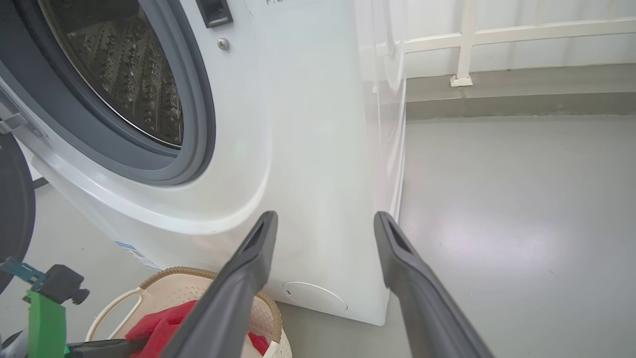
What depth does the camera see pixel (244, 178) at?
About 26.5cm.

Which is closer to the camera if you compare pixel (60, 157) and pixel (352, 206)?
The closer one is pixel (352, 206).

distance from camera to pixel (128, 253)?
Its depth is about 70.1cm.

What depth would a depth sensor at the camera report for pixel (442, 162)?
Around 73.1cm.

Pixel (60, 157) to pixel (442, 162), how far?
It's about 86.8cm.

Estimate the distance from the camera to pixel (516, 56).
Pixel (516, 56) sits about 92.0cm away.

What's the depth of pixel (434, 292) in this frame?
I'd estimate 6.4cm.

